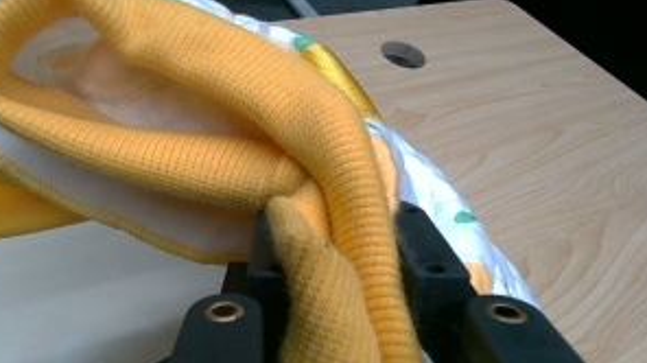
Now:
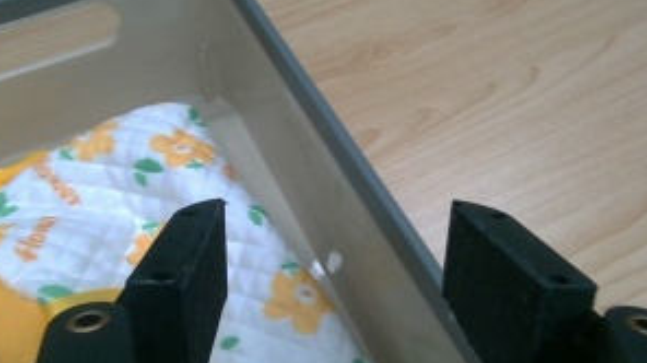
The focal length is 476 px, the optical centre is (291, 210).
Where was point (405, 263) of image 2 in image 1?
hidden
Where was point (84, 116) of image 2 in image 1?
hidden
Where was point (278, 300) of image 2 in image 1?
hidden
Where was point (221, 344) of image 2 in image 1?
out of view
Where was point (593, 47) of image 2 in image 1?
[470, 161]
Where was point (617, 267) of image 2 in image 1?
hidden
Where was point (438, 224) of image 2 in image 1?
hidden
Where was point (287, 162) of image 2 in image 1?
hidden
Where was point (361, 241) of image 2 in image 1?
hidden
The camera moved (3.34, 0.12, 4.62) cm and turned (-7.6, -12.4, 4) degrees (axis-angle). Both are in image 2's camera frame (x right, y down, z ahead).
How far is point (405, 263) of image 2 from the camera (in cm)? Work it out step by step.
In image 1: hidden, so can't triangulate
Estimated depth ≈ 14.9 cm
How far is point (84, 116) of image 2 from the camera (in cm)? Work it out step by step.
In image 1: hidden, so can't triangulate
Estimated depth ≈ 26.8 cm
